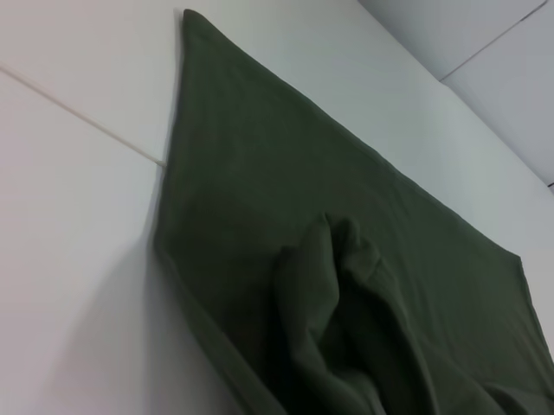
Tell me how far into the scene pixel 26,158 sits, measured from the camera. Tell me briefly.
Estimated at 25.1 centimeters.
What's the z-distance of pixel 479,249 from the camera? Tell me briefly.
Looks like 61.3 centimeters.
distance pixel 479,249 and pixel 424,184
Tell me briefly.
That's roughly 9.8 centimeters.
